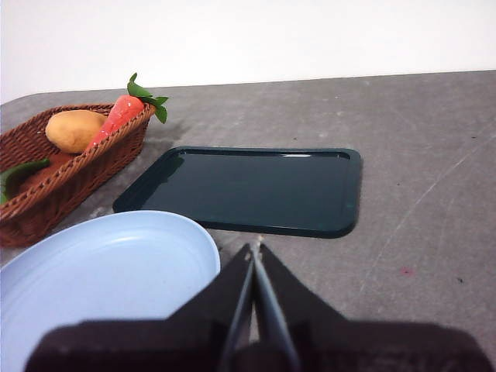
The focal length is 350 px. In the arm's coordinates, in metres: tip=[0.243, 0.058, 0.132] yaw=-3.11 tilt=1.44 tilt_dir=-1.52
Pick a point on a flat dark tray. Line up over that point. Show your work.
Flat dark tray: pixel (256, 188)
Going straight down, the gripper lands: below the picture
Gap right in the picture ≈ -0.007 m
Gap up in the picture ≈ 0.239 m
Picture right, in the arm's axes = (cos(yaw), sin(yaw)) = (cos(-3.11), sin(-3.11)) = (-1.000, -0.032)
Picture up, in the arm's axes = (-sin(yaw), cos(yaw)) = (0.032, -1.000)
Move = gap right * picture right + gap up * picture up = -0.007 * (-1.000, -0.032) + 0.239 * (0.032, -1.000) = (0.015, -0.239) m
Goal = tip + move = (0.243, 0.058) + (0.015, -0.239) = (0.258, -0.181) m
Length of the move = sqrt(0.015^2 + (-0.239)^2) = 0.239 m
Lined up before the move (within 0.02 m)? 0.239 >= 0.02, so no
